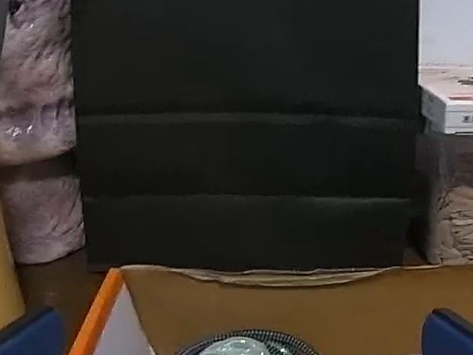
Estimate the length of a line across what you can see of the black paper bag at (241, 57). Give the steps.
Physical size ≈ 25.0 cm
Edge pixels: (72, 61), (418, 53)
Size in pixels = √((418 - 72)² + (61 - 53)²) = 346 px
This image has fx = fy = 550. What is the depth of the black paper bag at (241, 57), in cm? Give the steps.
Depth = focal length · physical size / size in pixels = 550 · 25.0 / 346 = 39.7 cm
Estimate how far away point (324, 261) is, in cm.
42.0
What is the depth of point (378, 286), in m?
0.29
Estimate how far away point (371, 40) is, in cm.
36.6
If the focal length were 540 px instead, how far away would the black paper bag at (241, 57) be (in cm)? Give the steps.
Depth = focal length · physical size / size in pixels = 540 · 25.0 / 346 = 39.0 cm
